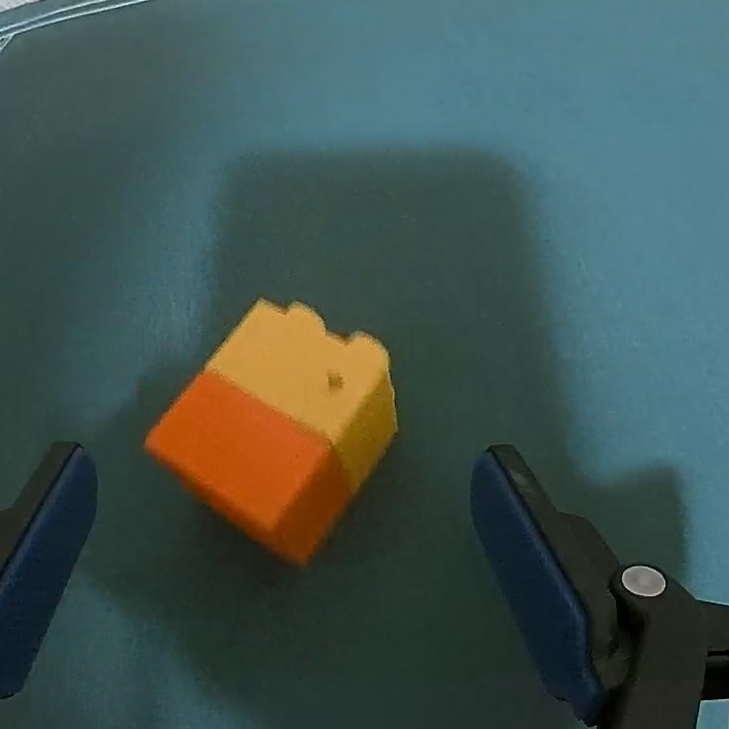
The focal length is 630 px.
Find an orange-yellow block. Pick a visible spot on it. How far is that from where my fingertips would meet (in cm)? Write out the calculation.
Where the fingertips would meet: at (285, 457), depth ~ 12.9 cm
Orange-yellow block: at (286, 423), depth ~ 11.4 cm
Forward = object depth - fingertip depth = 11.4 - 12.9 = -1.5 cm
Right of the fingertips ~ 0.0 cm
Down from the fingertips ~ -1.1 cm
Straight-line distance = sqrt(forward**2 + right**2 + down**2) = sqrt((-1.5)**2 + 0.0**2 + (-1.1)**2) = 1.9 cm
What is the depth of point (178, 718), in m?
0.11
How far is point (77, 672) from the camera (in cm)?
12.0
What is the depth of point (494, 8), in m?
0.25
